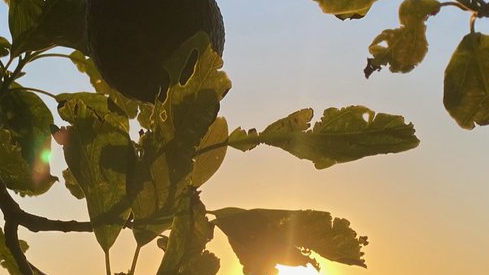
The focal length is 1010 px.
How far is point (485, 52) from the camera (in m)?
0.59
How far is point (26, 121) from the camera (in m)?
0.77
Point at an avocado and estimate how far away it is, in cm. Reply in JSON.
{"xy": [146, 18], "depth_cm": 63.8}
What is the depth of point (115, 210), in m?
0.60
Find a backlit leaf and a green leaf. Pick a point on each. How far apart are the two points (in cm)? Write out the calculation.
Backlit leaf: pixel (331, 136), depth ≈ 56.4 cm
Green leaf: pixel (176, 143), depth ≈ 55.2 cm
Difference across the image ≈ 8.6 cm
Depth difference = 56.4 - 55.2 = 1.2 cm
Straight-line distance = √(difference across the image² + depth difference²) = √(8.6² + 1.2²) = 8.7 cm
